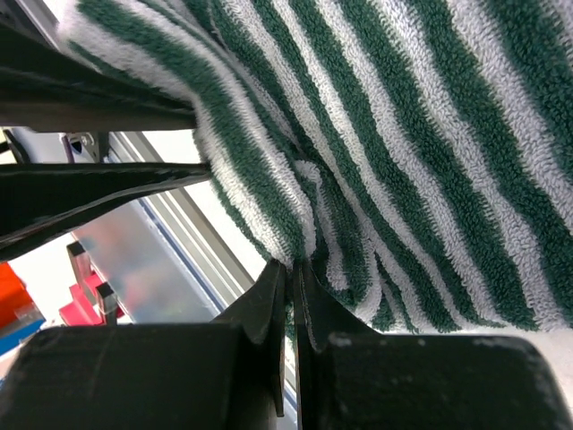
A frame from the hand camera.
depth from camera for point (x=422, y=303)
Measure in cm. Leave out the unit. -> 14
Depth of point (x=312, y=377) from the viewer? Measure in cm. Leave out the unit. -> 5
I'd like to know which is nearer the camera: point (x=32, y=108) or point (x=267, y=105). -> point (x=32, y=108)
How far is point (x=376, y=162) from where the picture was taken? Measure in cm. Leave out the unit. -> 12
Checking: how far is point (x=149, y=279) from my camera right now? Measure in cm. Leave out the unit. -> 48
